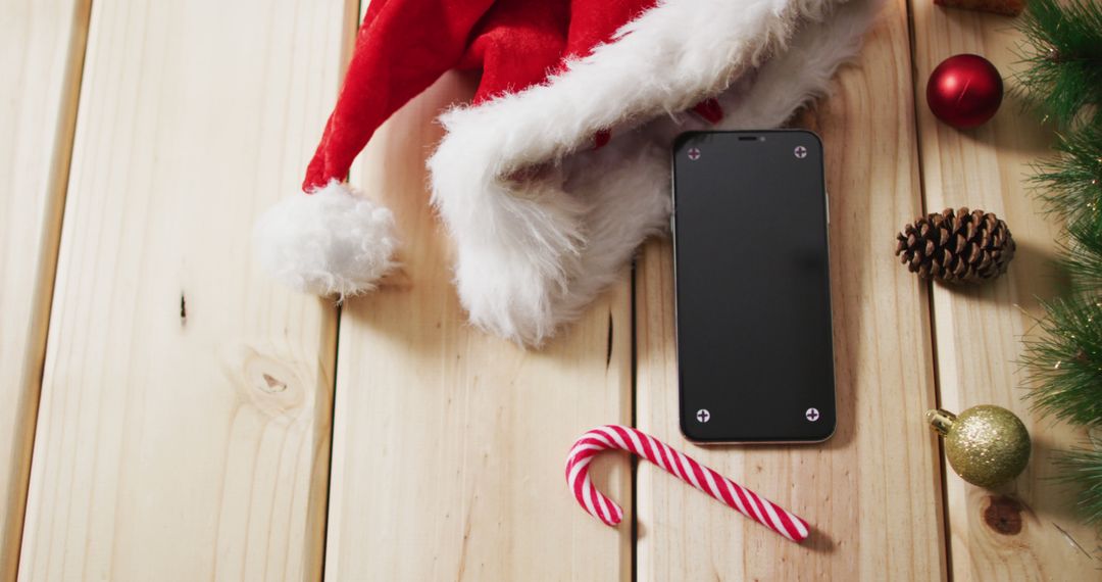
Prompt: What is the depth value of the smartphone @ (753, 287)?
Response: 52.0 cm

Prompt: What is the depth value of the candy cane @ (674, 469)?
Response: 50.7 cm

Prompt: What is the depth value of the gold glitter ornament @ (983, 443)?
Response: 47.5 cm

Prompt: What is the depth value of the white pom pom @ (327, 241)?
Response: 50.0 cm

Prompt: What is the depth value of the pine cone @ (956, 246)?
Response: 50.4 cm

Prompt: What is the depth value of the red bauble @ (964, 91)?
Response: 51.6 cm

